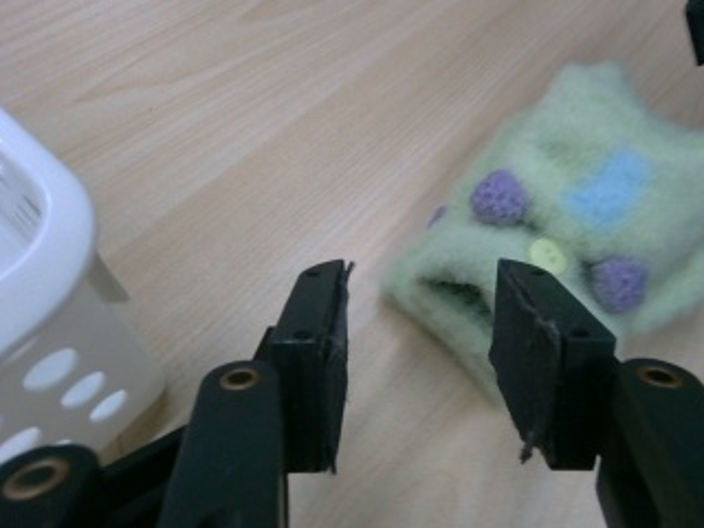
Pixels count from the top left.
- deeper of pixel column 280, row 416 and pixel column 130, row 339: pixel column 130, row 339
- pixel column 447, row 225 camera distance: 5.9 inches
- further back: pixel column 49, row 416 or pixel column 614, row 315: pixel column 614, row 315
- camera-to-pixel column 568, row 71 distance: 6.1 inches
